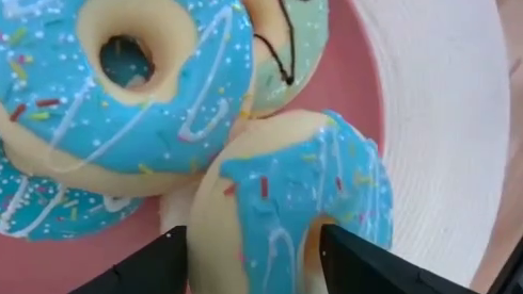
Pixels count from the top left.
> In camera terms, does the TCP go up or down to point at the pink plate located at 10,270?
down
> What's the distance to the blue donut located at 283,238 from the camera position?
9.4 cm
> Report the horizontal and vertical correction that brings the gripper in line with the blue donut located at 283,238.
0.5 cm to the right; 0.9 cm up
